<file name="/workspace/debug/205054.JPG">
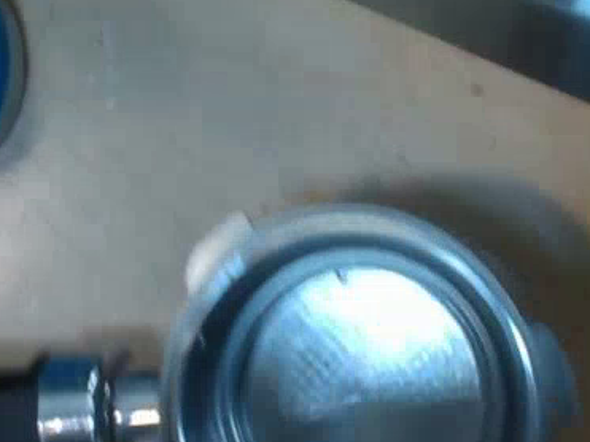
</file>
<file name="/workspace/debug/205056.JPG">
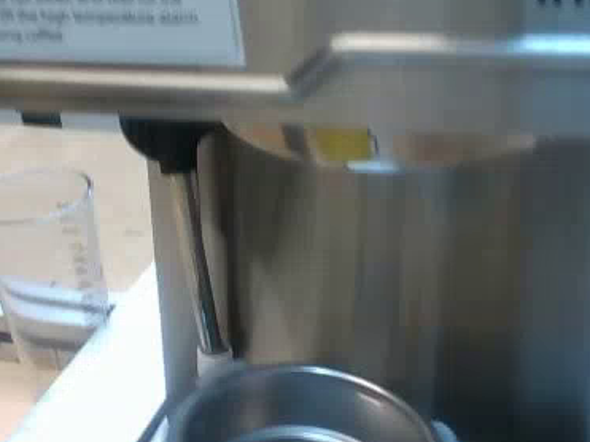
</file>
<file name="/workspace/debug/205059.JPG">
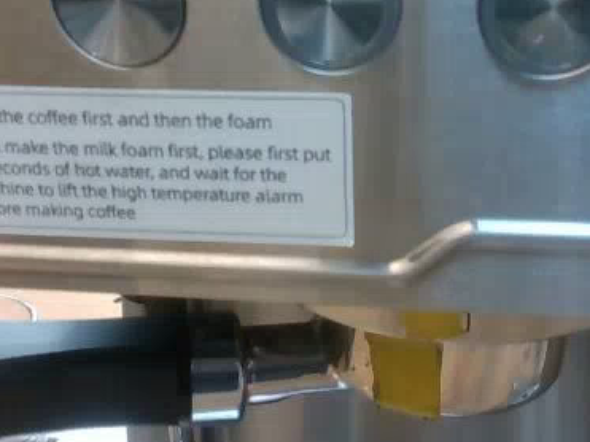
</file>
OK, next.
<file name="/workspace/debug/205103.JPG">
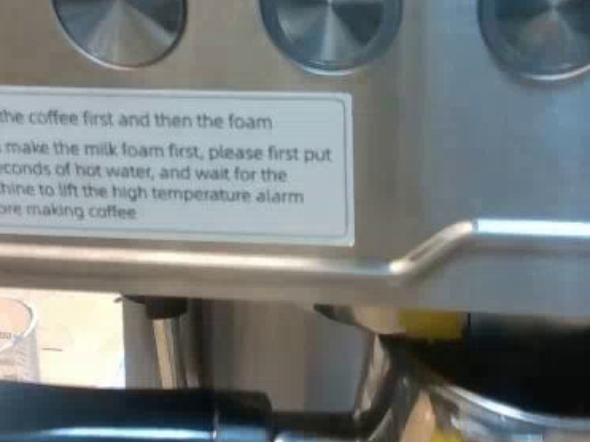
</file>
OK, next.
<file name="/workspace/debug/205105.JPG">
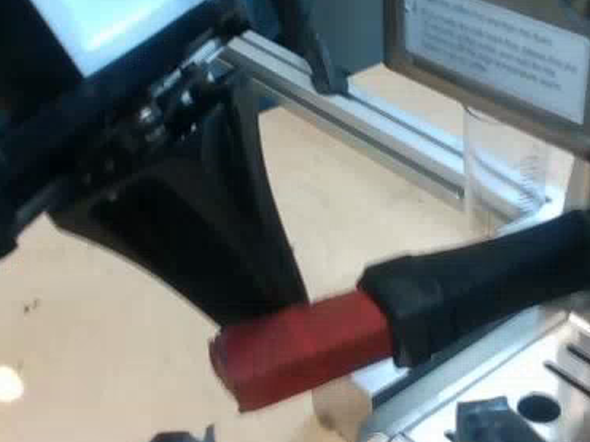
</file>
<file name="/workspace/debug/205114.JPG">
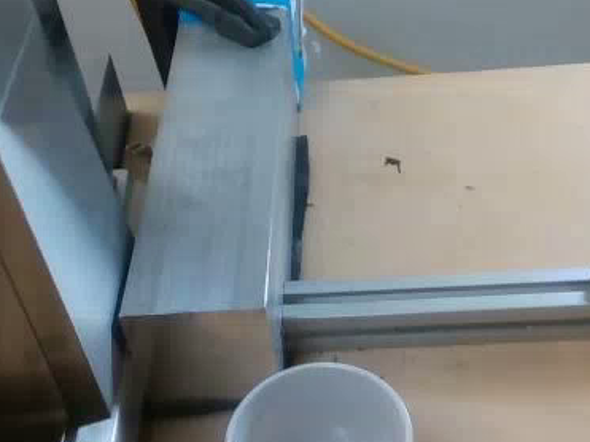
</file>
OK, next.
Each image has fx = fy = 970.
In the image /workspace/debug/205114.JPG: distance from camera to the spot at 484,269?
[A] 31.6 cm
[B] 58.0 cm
[B]
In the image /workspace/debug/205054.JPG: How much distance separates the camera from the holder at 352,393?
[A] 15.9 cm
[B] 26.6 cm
[A]
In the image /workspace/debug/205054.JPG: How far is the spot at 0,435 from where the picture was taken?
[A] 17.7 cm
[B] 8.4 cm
[A]
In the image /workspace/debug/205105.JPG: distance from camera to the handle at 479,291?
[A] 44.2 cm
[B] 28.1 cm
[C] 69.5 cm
[B]
